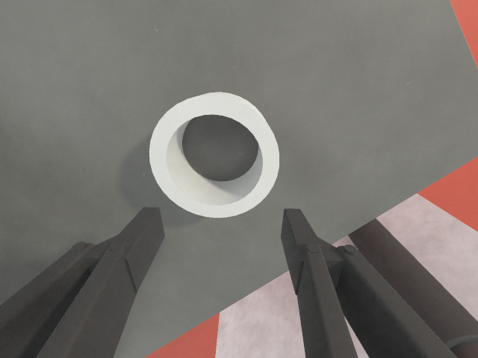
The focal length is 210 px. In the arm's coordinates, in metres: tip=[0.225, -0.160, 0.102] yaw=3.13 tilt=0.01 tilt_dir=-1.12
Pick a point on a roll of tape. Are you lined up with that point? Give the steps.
Roll of tape: pixel (199, 186)
Spot straight below the gripper: (231, 161)
Error right in the image ≈ -0.030 m
Error up in the image ≈ -0.017 m
Image right, in the arm's axes = (cos(yaw), sin(yaw)) = (cos(3.13), sin(3.13)) = (-1.000, 0.012)
Image up, in the arm's axes = (-sin(yaw), cos(yaw)) = (-0.012, -1.000)
Move = error right * image right + error up * image up = -0.030 * (-1.000, 0.012) + (-0.017) * (-0.012, -1.000) = (0.030, 0.017) m
Target = tip + move = (0.225, -0.160) + (0.030, 0.017) = (0.255, -0.143) m
Length of the move = sqrt(0.030^2 + 0.017^2) = 0.034 m
Lined up (within 0.02 m)? 0.034 >= 0.02, so no
